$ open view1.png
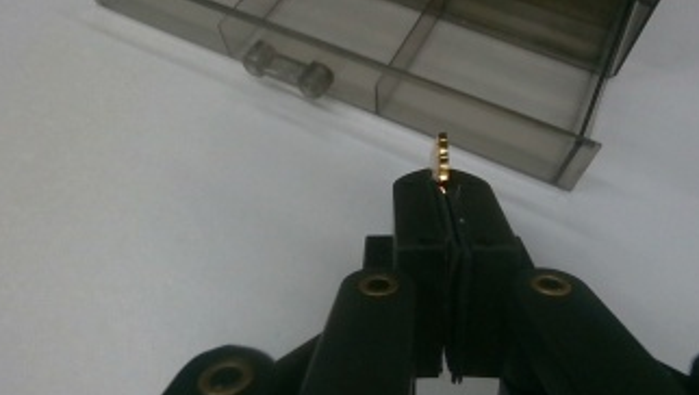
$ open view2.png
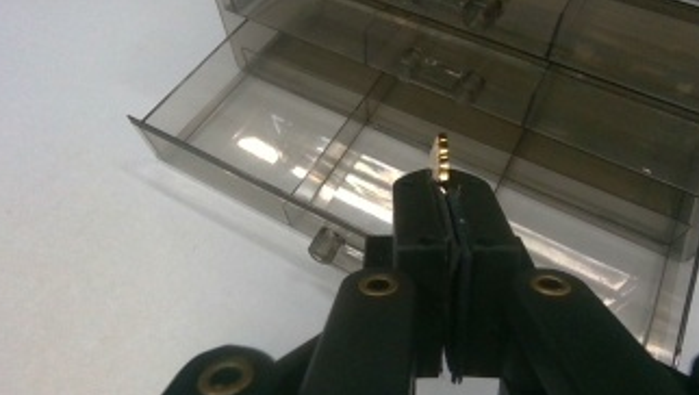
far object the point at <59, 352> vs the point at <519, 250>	the point at <59, 352>
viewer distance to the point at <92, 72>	10.5 inches
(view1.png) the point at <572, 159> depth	5.9 inches
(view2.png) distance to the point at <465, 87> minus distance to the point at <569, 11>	1.4 inches
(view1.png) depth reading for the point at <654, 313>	5.7 inches
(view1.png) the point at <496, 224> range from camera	3.3 inches
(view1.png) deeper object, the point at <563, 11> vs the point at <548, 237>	the point at <563, 11>
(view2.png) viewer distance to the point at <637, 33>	5.0 inches
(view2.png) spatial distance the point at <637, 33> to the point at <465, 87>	2.3 inches
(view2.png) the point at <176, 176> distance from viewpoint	8.8 inches
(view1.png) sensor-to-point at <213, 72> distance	8.0 inches
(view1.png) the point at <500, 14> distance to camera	8.0 inches
